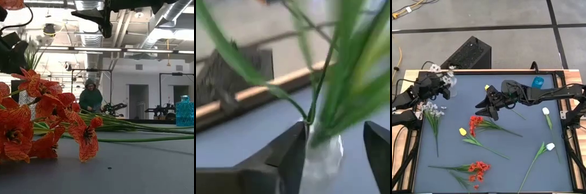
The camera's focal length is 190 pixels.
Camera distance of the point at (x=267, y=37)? 2.078 metres.
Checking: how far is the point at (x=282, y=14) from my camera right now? 2.451 metres.
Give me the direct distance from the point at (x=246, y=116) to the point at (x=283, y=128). 0.062 metres.
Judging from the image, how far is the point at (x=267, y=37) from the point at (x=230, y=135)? 1.936 metres.
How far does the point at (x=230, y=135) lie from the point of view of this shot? 0.283 metres.
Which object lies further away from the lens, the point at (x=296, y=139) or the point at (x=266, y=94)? The point at (x=266, y=94).
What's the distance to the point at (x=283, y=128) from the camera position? 0.292 metres.
